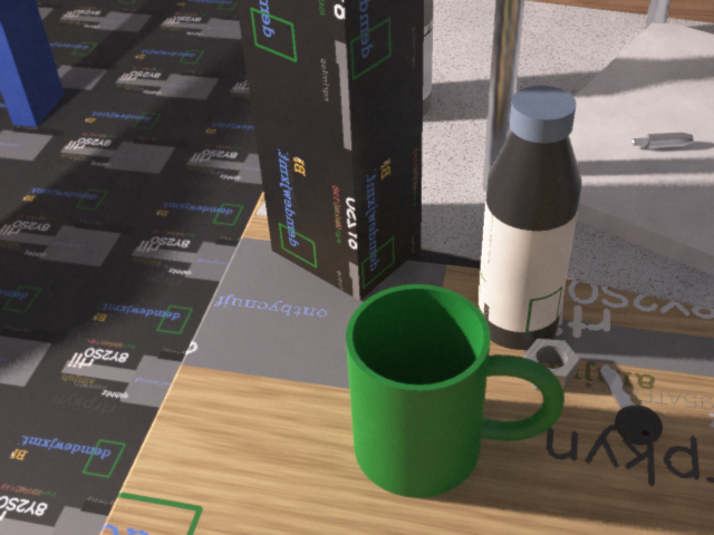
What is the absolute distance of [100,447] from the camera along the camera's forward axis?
4.944 ft

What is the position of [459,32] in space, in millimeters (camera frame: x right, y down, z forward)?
(90, -207, 770)

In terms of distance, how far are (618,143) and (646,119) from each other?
0.126ft

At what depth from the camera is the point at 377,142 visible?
0.469 meters

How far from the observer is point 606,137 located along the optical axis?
0.619m

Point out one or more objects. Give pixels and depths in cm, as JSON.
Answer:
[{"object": "key", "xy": [632, 414], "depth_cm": 45.6}, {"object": "plug", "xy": [664, 140], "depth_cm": 59.9}, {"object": "mug", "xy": [435, 418], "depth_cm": 38.7}, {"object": "bottle", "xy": [530, 220], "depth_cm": 43.2}]

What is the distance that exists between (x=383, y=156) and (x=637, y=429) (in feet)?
0.644

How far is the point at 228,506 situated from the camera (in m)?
0.429

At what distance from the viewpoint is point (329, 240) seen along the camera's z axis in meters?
0.513

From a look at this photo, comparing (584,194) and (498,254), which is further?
(584,194)

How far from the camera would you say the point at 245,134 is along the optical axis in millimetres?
2197

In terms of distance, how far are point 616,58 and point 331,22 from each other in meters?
0.366

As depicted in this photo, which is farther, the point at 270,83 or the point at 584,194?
the point at 584,194

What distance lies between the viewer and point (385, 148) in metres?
0.478

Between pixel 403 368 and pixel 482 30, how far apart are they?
418mm

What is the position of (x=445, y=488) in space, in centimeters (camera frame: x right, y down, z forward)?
(4.3, 10.8, 42.8)

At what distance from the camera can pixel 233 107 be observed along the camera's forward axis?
229.2 cm
